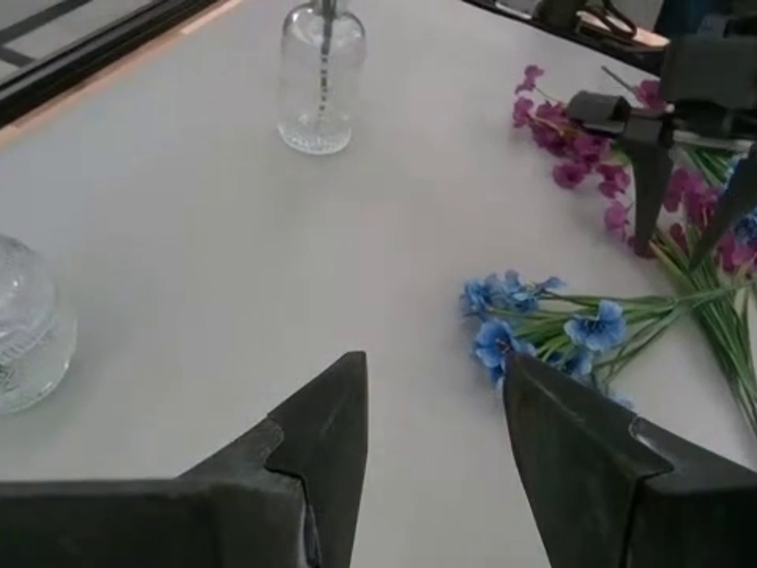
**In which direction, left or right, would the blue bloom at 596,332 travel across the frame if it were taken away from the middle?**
right

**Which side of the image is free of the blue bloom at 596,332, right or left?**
left

